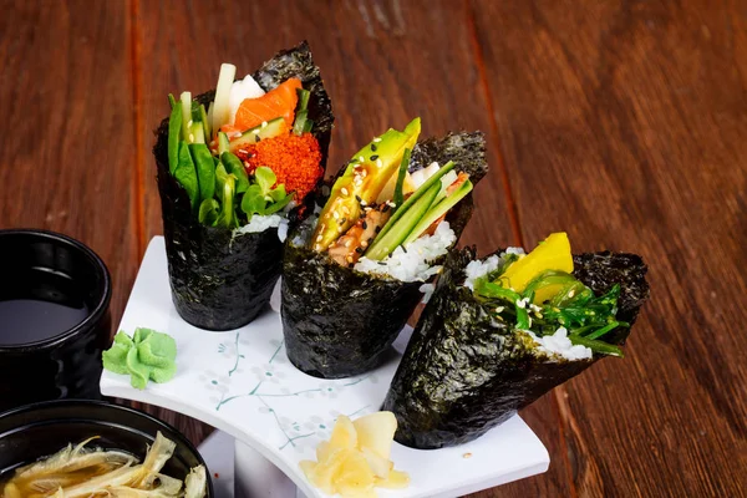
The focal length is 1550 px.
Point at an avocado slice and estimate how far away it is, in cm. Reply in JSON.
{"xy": [362, 183], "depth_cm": 58.3}
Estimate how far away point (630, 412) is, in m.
0.738
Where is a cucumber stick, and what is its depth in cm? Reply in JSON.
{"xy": [416, 198], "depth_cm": 57.3}
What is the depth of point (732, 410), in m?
0.745
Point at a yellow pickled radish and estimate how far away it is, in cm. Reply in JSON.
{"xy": [540, 263], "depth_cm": 56.6}
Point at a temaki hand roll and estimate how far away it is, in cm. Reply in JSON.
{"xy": [240, 184], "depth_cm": 57.7}
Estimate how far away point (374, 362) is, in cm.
62.4
